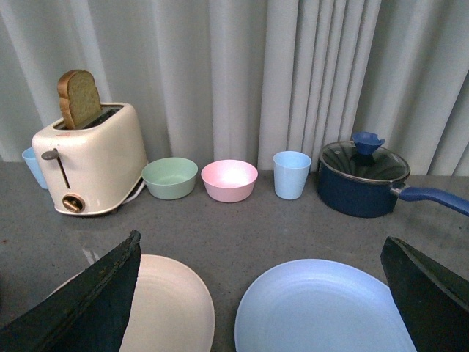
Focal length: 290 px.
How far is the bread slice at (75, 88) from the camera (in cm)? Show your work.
Real span: about 9.0 cm
Endpoints: (69, 71), (86, 121)
Span in the image = sqrt((86 - 69)^2 + (121 - 71)^2) = 53 px
Distance from the camera = focal length * real span / span in the image = 290 * 9.0 / 53 = 49.2 cm
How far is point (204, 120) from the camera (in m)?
0.685
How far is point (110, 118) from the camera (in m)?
0.542
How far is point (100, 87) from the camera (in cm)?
61.9
